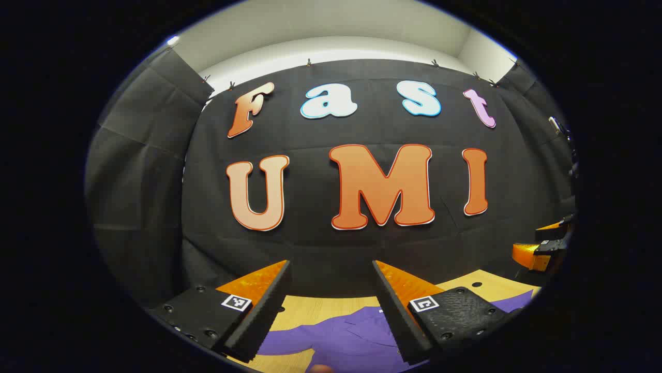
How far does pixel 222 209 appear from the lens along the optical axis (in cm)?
64.2

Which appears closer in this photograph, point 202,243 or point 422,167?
point 422,167

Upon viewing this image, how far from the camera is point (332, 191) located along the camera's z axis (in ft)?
1.921

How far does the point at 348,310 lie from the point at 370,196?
535 millimetres

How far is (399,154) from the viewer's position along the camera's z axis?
1.775ft

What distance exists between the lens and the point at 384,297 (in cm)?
9.4

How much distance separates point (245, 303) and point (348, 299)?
73.8 centimetres

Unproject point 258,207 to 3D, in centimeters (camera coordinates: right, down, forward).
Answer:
(-30.1, 8.1, 64.0)

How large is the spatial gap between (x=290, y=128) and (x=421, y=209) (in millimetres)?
628

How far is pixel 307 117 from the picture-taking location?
638 millimetres

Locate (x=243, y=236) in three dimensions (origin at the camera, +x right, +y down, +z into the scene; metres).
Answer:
(-0.390, 0.232, 0.635)

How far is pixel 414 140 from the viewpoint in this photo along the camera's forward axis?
54.5cm

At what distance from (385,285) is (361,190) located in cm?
46.8

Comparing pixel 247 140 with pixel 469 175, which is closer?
pixel 469 175

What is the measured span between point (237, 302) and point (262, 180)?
0.637 metres

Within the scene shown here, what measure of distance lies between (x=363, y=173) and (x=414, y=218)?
25.7cm

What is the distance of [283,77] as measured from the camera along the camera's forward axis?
0.670m

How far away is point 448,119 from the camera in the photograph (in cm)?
51.8

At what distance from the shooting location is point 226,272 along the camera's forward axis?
0.639 meters

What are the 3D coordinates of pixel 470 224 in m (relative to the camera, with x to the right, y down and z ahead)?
(0.584, 0.163, 0.497)

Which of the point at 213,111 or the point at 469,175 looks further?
the point at 213,111
